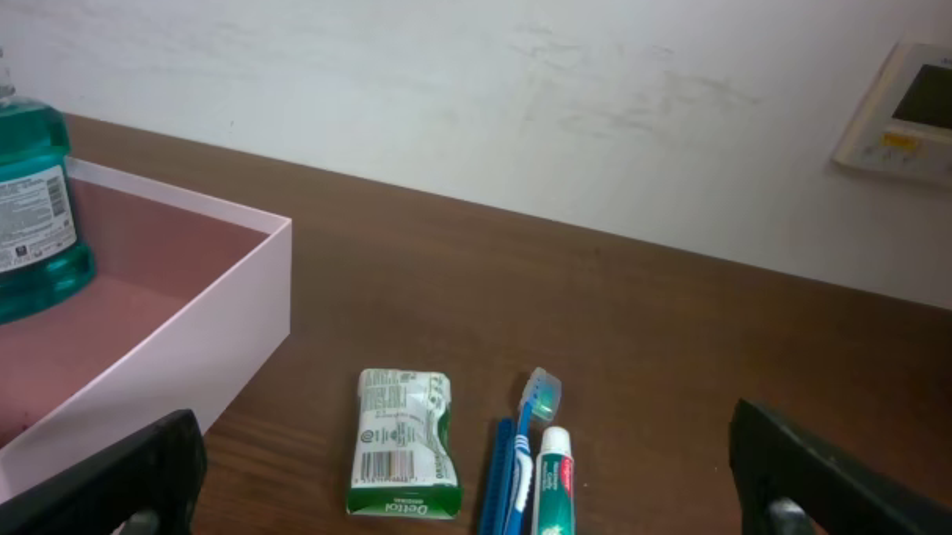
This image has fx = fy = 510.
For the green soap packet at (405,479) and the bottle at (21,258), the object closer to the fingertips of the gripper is the green soap packet.
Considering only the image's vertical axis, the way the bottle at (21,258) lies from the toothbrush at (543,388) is up.
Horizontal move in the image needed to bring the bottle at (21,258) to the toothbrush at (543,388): right.
